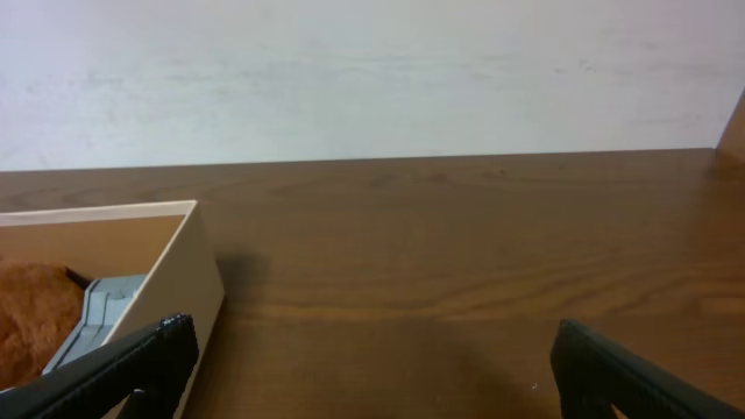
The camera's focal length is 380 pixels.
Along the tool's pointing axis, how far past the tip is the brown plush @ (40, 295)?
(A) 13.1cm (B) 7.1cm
A
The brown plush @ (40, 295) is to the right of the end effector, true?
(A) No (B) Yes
A
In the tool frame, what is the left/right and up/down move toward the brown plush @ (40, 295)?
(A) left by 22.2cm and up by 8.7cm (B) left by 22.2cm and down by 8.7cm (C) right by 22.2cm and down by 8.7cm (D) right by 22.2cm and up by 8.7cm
B
